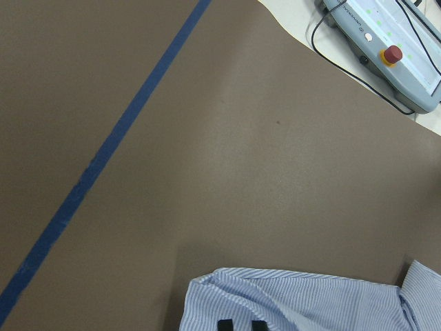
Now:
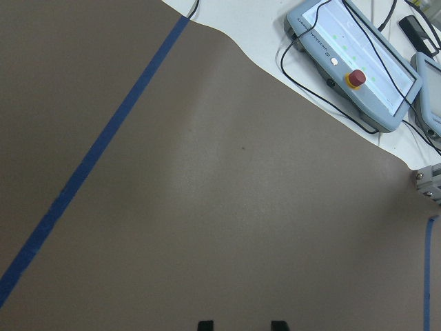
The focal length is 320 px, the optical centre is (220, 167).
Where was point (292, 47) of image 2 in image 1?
[323, 22]
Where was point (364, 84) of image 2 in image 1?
[400, 61]
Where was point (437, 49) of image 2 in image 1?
out of view
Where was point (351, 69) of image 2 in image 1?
[386, 46]
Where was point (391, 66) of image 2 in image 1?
[428, 43]
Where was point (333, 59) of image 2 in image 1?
[367, 35]
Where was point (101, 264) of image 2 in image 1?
[133, 238]
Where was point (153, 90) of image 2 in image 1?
[183, 59]
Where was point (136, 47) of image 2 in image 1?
[165, 13]
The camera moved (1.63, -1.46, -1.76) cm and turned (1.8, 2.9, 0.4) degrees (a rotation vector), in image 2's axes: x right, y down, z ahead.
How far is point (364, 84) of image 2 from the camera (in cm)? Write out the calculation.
Match in image 1: (400, 61)
Lens distortion: small
Without the rotation = (400, 61) rotated by (-1.8, -2.9, -0.4) degrees = (377, 74)
Shift in x = 377 - 364 = 13 px
Pixels from centre = 377 - 220 = 157 px
Depth = (focal length * move right - pixels from centre * move ahead) / shift = (320 * 1.63 - 157 * (-1.76)) / 13 = (521.6 - (-276.32)) / 13 = 797.92 / 13 = 61.4 cm
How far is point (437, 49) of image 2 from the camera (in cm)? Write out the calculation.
Match in image 1: out of view, so can't triangulate
Depth by eye ~ 84.3 cm
